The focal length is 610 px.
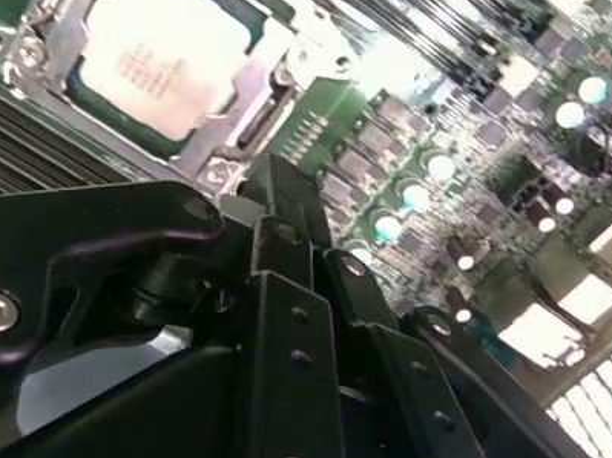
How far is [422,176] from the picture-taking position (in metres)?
0.212

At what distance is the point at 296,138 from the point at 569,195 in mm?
91

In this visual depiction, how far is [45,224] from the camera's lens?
8.4 centimetres

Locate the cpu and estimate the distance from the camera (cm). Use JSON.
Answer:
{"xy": [158, 60], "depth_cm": 18.2}

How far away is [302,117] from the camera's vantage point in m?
0.201

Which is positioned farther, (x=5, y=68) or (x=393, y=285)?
(x=393, y=285)

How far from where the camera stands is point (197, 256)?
0.351 feet

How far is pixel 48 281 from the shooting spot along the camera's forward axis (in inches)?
2.99

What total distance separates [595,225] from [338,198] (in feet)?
0.283

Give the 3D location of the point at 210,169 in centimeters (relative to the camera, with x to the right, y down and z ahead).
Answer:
(-3.2, -2.0, 20.1)

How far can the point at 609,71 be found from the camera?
20.0 centimetres

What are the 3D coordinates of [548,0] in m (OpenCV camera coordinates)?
(0.066, -0.063, 0.173)

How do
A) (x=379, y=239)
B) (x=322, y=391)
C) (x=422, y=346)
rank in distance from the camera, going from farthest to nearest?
(x=379, y=239) → (x=422, y=346) → (x=322, y=391)

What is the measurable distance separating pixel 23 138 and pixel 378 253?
0.429ft

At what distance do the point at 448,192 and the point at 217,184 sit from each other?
0.080 m

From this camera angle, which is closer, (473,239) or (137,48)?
(137,48)

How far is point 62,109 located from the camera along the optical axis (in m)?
0.191

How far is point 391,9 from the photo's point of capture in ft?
0.609
